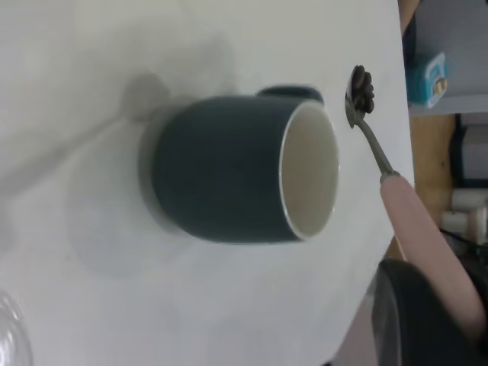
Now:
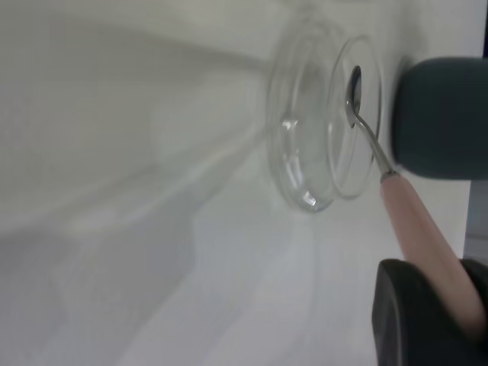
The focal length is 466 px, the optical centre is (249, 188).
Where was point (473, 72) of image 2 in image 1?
[218, 131]
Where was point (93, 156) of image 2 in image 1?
out of view
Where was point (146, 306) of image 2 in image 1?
out of view
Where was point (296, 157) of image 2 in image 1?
out of view
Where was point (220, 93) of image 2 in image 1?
out of view
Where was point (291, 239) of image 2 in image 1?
out of view
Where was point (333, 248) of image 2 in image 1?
out of view
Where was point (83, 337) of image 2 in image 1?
out of view
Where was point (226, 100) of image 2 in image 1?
out of view
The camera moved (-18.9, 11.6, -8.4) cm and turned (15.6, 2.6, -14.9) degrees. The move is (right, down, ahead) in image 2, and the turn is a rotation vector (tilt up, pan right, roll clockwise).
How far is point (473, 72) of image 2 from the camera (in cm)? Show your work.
Same point in image 1: (218, 131)
Lens distortion: small
With the camera's turn undone = (218, 131) rotated by (-15.6, -2.6, 14.9) degrees = (196, 248)
Shift in x = 196 - 473 = -277 px
Pixels from centre = 196 - 249 = -53 px
Depth = (focal length * move right - pixels from centre * move ahead) / shift = (466 * (-18.9) - (-53) * (-8.4)) / (-277) = (-8807.4 - 445.2) / (-277) = -9252.6 / (-277) = 33.4 cm
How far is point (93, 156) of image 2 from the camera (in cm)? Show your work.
Same point in image 1: out of view, so can't triangulate
Depth ≈ 12.9 cm
